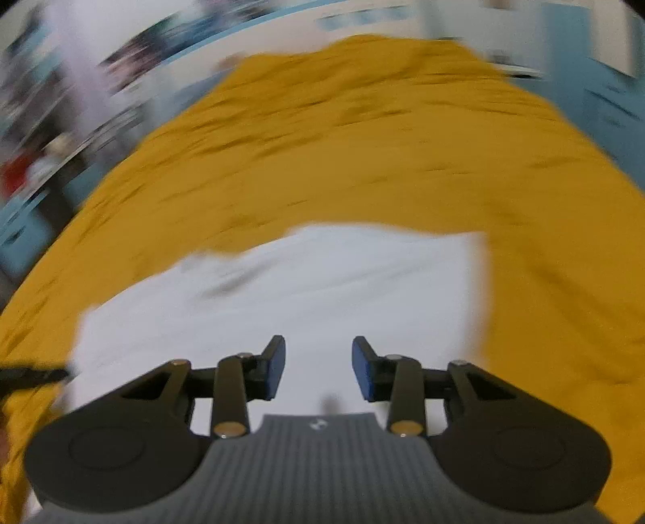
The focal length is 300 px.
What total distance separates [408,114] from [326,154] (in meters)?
0.243

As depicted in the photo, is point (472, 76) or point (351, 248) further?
point (472, 76)

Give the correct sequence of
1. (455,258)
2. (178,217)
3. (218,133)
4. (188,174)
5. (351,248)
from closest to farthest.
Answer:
1. (455,258)
2. (351,248)
3. (178,217)
4. (188,174)
5. (218,133)

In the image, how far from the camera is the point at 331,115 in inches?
27.38

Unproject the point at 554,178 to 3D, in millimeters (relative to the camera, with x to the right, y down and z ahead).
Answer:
(343, -136, 322)

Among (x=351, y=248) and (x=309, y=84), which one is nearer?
(x=351, y=248)

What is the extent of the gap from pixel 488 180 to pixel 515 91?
1.922 ft

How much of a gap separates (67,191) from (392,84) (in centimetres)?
219.3

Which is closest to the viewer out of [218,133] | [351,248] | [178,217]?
[351,248]

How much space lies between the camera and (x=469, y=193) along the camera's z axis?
0.348m

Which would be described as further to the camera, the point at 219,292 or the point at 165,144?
the point at 165,144

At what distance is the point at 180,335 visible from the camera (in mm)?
296

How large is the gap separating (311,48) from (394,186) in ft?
4.301

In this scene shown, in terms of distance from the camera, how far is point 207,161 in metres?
0.769

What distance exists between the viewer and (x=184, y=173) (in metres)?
0.752

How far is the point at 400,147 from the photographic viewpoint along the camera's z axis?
48.5cm

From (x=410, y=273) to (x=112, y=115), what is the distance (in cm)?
228.6

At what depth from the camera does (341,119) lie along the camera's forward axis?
2.196 feet

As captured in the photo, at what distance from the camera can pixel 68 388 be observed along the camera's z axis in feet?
0.886

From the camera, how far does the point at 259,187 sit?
0.509 meters

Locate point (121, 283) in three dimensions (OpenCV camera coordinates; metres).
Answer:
(-0.330, 0.017, 0.436)

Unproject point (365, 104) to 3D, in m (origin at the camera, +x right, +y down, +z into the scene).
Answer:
(0.127, -0.445, 0.705)

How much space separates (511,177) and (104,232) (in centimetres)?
88.9
